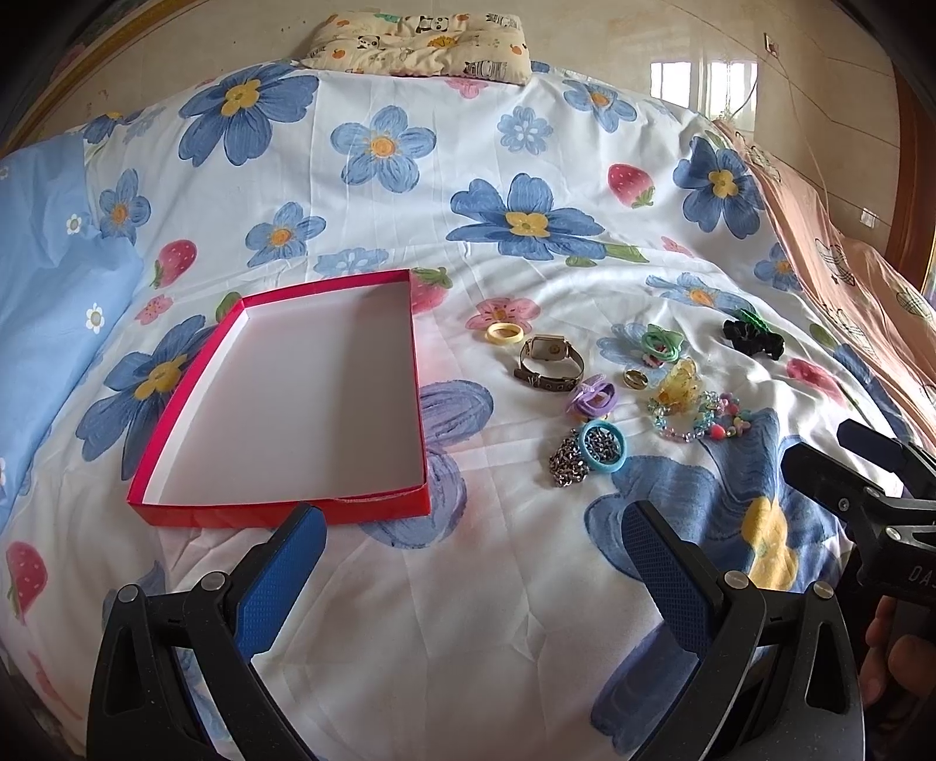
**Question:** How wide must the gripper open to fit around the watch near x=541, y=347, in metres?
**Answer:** Just about 0.060 m.

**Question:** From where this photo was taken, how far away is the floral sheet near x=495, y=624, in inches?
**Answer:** About 5.7 in.

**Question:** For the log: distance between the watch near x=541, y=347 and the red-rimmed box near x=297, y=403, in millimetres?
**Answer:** roughly 217 mm

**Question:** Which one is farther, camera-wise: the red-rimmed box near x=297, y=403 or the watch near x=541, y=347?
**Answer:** That would be the watch.

